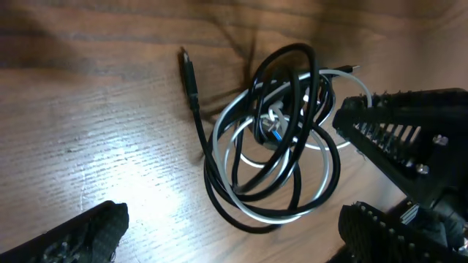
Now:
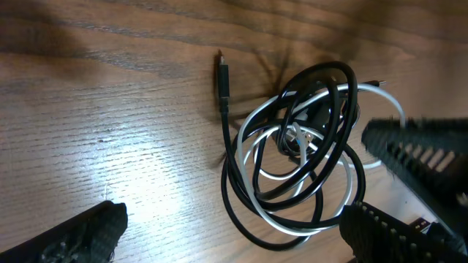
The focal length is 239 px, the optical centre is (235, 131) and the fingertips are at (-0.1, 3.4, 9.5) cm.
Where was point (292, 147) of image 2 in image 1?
[269, 136]
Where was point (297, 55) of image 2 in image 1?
[265, 45]
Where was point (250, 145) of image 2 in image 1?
[229, 140]
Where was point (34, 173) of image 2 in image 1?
[0, 192]
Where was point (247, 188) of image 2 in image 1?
[225, 184]
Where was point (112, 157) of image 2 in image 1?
[84, 166]
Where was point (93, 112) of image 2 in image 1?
[56, 123]
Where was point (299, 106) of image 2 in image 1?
[269, 94]
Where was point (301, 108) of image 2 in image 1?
[272, 96]
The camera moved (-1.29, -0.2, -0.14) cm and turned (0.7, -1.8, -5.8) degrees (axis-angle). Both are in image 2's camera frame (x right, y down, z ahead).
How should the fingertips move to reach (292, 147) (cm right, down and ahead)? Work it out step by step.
Match in image 1: (269, 136)
Lens distortion: small
Without the rotation = (269, 136) rotated by (-0.7, 1.8, 5.8) degrees = (276, 143)
Disparity in x = 276 - 292 = -16 px
Pixels from centre = 276 - 235 = 41 px
Depth = (focal length * move right - pixels from centre * move ahead) / disparity = (239 * (-1.29) - 41 * (-0.14)) / (-16) = (-308.31 - (-5.74)) / (-16) = -302.57 / (-16) = 18.9 cm
Right of the camera = (x - centre x) * depth / focal length = (292 - 235) * 18.9 / 239 = 4.5 cm
Down from the camera = (y - centre y) * depth / focal length = (147 - 131) * 18.9 / 239 = 1.3 cm
From the fingertips = (right, down, depth) - fingertips = (4.5, 1.3, 18.9) - (-0.1, 3.4, 9.5) = (4.6, -2.1, 9.4) cm
Between the fingers? no
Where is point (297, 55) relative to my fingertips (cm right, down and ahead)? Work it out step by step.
Match in image 1: (265, 45)
Lens distortion: small
Without the rotation = (265, 45) rotated by (-0.7, 1.8, 5.8) degrees = (281, 52)
Disparity in x = 281 - 297 = -16 px
Pixels from centre = 281 - 235 = 46 px
Depth = (focal length * move right - pixels from centre * move ahead) / disparity = (239 * (-1.29) - 46 * (-0.14)) / (-16) = (-308.31 - (-6.44)) / (-16) = -301.87 / (-16) = 18.9 cm
Right of the camera = (x - centre x) * depth / focal length = (297 - 235) * 18.9 / 239 = 4.9 cm
Down from the camera = (y - centre y) * depth / focal length = (55 - 131) * 18.9 / 239 = -6.0 cm
From the fingertips = (right, down, depth) - fingertips = (4.9, -6.0, 18.9) - (-0.1, 3.4, 9.5) = (5.0, -9.4, 9.4) cm
Between the fingers? no
